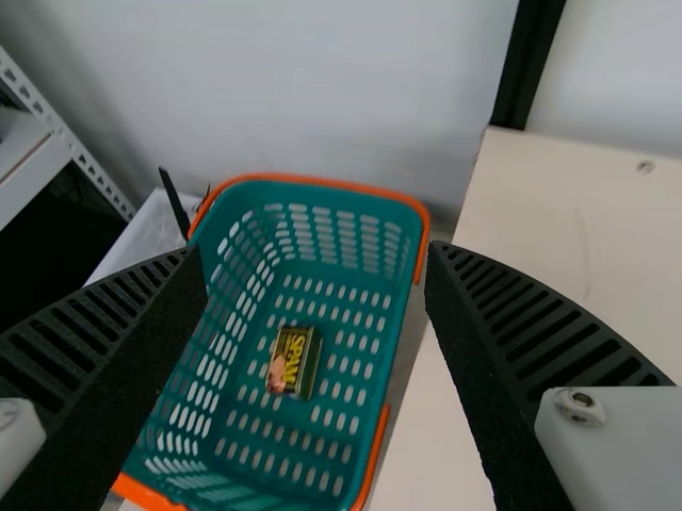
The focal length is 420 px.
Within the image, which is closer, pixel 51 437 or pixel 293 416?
pixel 51 437

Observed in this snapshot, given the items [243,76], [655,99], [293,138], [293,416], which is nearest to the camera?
[655,99]

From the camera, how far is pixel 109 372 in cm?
8.3

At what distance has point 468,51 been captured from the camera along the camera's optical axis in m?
0.478

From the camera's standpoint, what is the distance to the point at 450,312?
0.112m

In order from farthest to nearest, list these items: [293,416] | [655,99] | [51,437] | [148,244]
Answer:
[148,244] > [293,416] > [655,99] > [51,437]

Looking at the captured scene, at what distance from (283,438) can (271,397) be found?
0.057 metres

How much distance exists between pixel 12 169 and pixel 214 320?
1.763 feet

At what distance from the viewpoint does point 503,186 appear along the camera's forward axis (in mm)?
447

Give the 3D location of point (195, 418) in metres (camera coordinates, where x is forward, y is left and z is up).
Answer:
(0.526, 0.186, -0.217)

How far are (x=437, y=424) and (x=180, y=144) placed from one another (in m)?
0.774

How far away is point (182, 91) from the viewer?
73.0 cm

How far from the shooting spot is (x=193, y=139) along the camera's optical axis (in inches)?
33.23

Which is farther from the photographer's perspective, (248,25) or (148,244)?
(148,244)

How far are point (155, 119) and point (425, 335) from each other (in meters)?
0.734

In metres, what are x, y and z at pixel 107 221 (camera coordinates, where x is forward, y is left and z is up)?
(1.128, 0.640, 0.074)

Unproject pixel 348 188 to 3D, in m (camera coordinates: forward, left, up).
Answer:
(0.534, -0.010, 0.077)

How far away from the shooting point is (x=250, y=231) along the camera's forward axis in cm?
59.3

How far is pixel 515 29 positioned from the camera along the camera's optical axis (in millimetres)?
402

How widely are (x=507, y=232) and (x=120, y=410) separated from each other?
1.298 ft

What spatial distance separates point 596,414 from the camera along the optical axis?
2.52 inches

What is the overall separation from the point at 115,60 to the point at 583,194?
0.770m

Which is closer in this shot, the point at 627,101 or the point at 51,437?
the point at 51,437
